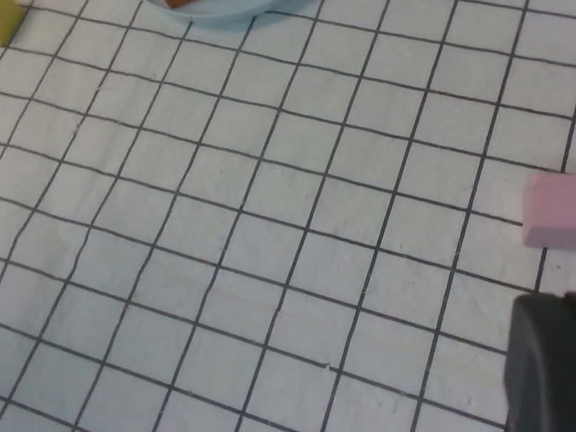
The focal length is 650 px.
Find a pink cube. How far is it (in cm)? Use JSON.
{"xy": [562, 194], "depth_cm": 36.8}
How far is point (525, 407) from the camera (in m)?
0.09
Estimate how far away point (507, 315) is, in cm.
38.1
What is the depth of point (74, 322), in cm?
42.8
